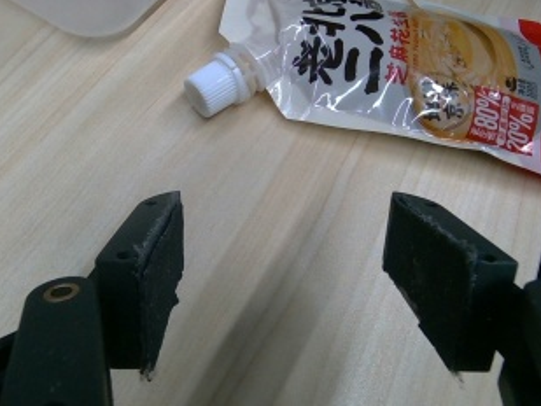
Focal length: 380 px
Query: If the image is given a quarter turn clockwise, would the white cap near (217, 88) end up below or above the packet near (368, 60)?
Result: Above
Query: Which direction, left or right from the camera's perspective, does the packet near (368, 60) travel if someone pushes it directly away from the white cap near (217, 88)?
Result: Right
